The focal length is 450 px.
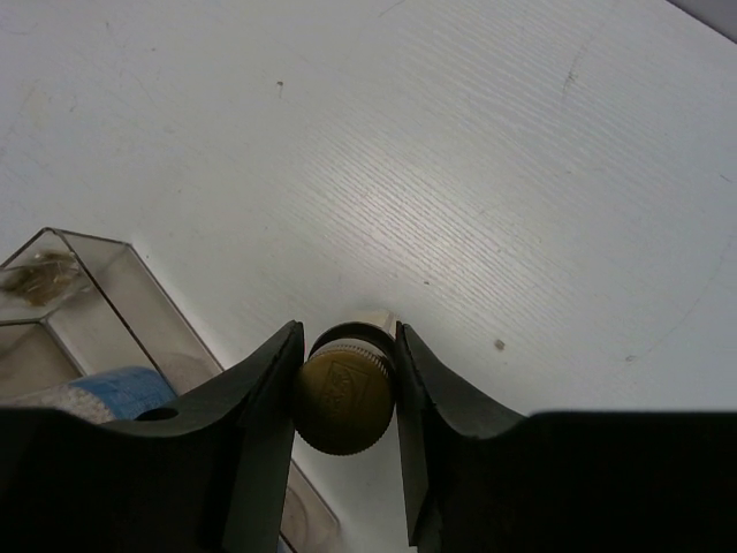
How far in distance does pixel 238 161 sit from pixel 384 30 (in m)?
0.120

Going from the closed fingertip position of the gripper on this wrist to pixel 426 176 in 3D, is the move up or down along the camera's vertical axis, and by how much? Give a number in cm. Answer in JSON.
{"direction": "up", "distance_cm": 8.0}

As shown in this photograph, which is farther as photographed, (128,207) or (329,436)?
(128,207)

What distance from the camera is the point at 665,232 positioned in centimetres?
25.6

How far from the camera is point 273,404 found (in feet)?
0.331

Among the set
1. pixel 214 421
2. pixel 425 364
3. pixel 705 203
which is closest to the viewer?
pixel 214 421

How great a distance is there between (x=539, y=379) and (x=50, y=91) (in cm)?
36.2

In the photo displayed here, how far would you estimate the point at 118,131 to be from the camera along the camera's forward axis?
290mm

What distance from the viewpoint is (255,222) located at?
0.280m

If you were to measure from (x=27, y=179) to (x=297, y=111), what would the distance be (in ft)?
0.616

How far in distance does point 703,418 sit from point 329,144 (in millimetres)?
265

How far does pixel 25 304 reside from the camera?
26.2 cm

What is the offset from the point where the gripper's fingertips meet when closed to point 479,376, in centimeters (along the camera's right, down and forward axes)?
(7.1, 3.8, 11.5)

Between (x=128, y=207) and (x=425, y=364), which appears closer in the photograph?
(x=425, y=364)

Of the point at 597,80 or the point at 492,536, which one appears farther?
the point at 597,80

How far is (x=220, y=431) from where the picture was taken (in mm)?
66

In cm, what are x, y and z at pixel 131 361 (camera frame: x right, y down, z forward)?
(-15.2, 5.0, 28.6)

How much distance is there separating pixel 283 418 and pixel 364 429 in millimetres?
21

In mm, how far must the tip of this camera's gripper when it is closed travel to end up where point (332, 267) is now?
129

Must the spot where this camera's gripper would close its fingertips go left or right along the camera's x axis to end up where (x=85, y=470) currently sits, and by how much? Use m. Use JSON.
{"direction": "left", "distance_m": 0.019}

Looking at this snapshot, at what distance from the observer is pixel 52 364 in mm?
292

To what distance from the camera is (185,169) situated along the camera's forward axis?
0.936 ft

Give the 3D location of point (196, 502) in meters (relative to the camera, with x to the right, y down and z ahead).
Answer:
(-0.023, 0.030, 0.060)

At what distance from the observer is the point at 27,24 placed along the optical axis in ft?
0.978

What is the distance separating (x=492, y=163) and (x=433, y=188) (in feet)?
0.123

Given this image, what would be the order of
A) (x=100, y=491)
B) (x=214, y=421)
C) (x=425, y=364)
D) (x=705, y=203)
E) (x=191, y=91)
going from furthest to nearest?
1. (x=191, y=91)
2. (x=705, y=203)
3. (x=425, y=364)
4. (x=214, y=421)
5. (x=100, y=491)

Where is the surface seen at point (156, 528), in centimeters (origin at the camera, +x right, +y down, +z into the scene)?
(-2.5, 2.9, 5.3)
